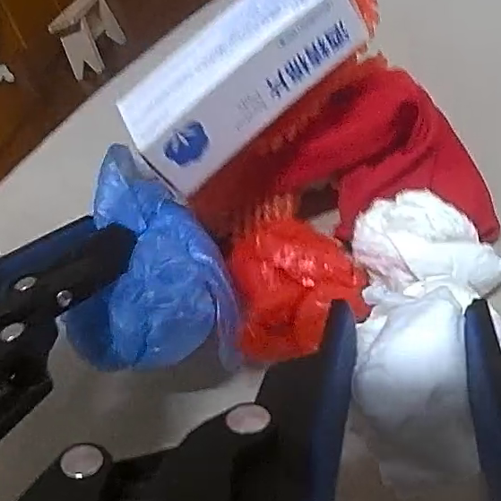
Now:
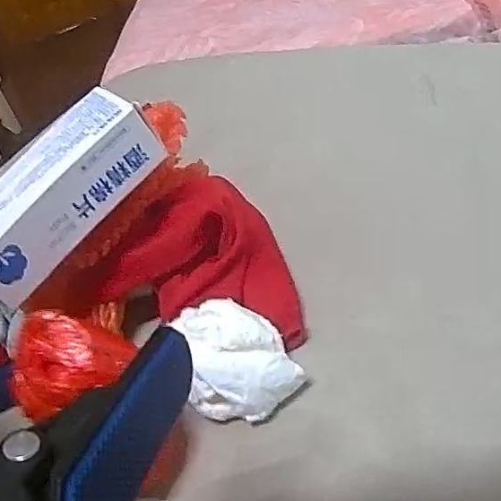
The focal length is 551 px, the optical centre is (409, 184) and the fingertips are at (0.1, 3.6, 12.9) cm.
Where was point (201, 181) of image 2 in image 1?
[383, 74]
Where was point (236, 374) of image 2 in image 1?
[447, 265]
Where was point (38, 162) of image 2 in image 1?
[222, 39]
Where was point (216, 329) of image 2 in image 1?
[425, 219]
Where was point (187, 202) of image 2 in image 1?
[376, 93]
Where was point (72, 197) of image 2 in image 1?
[266, 73]
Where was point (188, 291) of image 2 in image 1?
[377, 182]
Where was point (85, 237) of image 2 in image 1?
[274, 119]
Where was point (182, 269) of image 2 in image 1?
[369, 160]
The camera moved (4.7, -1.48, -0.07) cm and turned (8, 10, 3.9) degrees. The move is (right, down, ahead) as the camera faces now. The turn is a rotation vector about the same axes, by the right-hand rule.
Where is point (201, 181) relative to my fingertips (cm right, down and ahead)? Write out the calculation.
In image 1: (383, 74)
Lens distortion: too large to triangulate
Depth ≈ 27.0 cm
Right of the camera ≈ -10.8 cm
Down from the camera ≈ -0.2 cm
Offset = (right, down, depth) - fingertips = (-10.8, -0.2, 27.0) - (0.1, 3.6, 12.9) = (-10.9, -3.8, 14.1) cm
Between the fingers? no
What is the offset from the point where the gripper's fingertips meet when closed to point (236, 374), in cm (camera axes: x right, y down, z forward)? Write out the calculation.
In image 1: (447, 265)
Lens distortion: too large to triangulate
Depth ≈ 19.2 cm
Right of the camera ≈ -6.5 cm
Down from the camera ≈ 7.2 cm
Offset = (right, down, depth) - fingertips = (-6.5, 7.2, 19.2) - (0.1, 3.6, 12.9) = (-6.6, 3.6, 6.3) cm
Between the fingers? no
